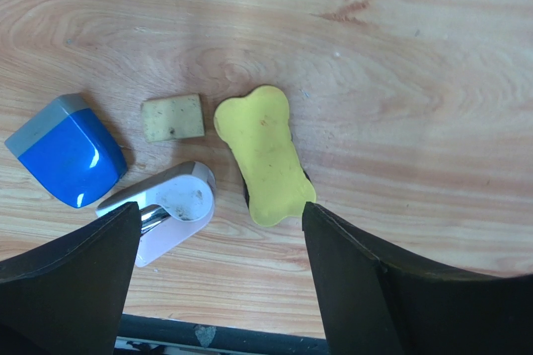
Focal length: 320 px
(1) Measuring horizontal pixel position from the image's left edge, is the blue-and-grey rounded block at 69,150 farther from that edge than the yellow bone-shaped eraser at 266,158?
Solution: No.
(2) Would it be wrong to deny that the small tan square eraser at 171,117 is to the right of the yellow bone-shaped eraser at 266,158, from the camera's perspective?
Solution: No.
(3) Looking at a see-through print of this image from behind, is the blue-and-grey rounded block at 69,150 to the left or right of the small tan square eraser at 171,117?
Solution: Right.
